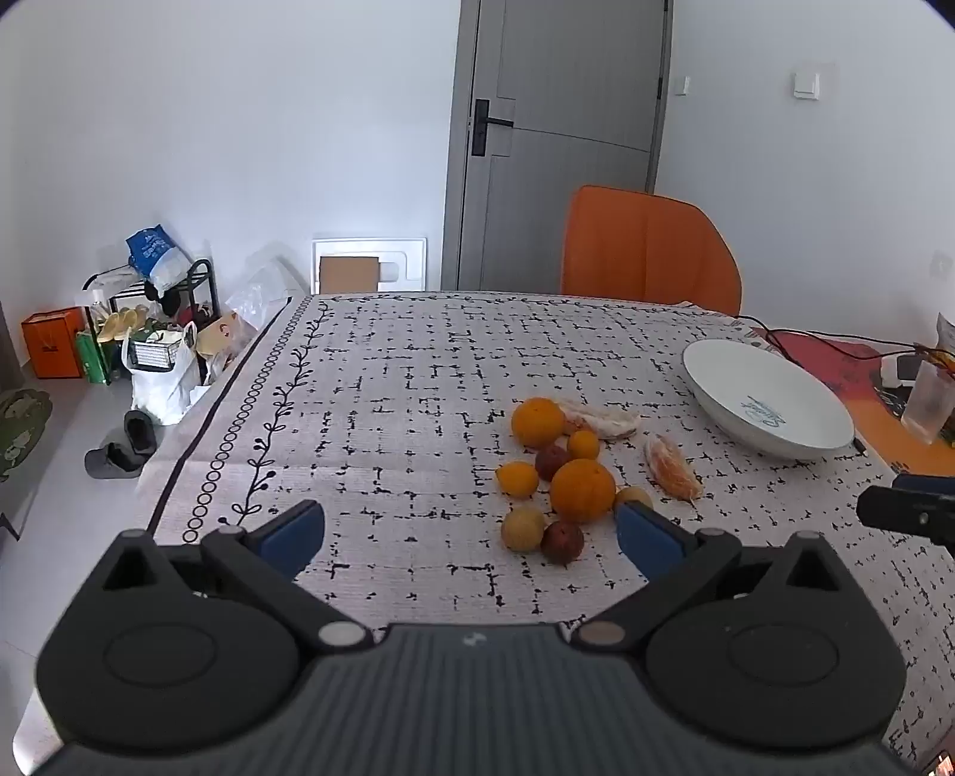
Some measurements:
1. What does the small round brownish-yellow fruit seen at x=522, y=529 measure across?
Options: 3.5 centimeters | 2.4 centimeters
2.4 centimeters
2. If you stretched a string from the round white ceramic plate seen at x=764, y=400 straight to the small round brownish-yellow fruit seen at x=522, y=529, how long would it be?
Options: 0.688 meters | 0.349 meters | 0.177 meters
0.349 meters
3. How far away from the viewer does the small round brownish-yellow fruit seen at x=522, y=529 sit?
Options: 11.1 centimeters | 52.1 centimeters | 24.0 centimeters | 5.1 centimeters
24.0 centimeters
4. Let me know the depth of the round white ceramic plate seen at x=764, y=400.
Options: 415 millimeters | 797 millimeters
415 millimeters
